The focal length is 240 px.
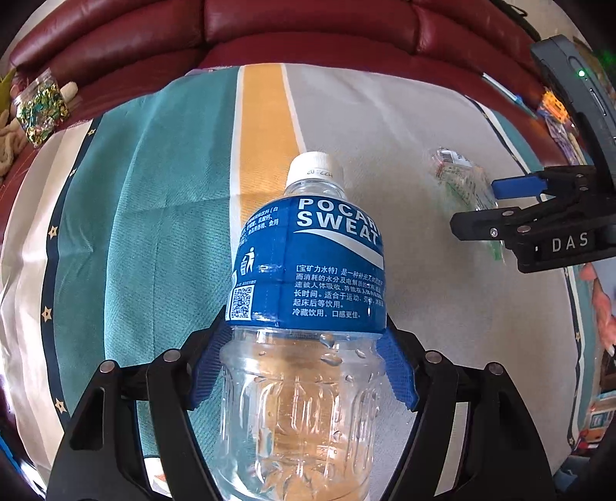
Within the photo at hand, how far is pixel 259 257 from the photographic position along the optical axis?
0.086 meters

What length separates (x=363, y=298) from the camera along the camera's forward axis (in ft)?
0.262

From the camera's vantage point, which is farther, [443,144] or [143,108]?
[143,108]

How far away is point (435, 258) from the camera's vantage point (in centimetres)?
14.3

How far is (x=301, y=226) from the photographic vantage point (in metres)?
0.085

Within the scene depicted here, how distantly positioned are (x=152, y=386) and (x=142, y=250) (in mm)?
101

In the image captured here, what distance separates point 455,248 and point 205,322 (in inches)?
6.80

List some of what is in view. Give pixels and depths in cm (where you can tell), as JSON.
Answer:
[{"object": "red sofa", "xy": [308, 34]}, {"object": "Pocari Sweat bottle", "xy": [308, 292], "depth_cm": 7.6}]

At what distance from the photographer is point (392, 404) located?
0.347ft

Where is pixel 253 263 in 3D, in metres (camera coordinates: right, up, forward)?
(-0.017, -0.005, 0.086)

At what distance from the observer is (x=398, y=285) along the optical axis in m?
0.134

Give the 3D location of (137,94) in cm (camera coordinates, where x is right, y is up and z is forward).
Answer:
(-28.6, 27.2, 27.0)

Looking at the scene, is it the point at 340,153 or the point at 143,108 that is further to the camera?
the point at 143,108

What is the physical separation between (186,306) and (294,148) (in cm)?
13.5

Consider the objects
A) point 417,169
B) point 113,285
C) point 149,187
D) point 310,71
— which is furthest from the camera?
point 310,71

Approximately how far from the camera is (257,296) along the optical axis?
0.261ft

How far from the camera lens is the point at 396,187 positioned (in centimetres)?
16.4

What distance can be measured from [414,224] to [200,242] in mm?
142
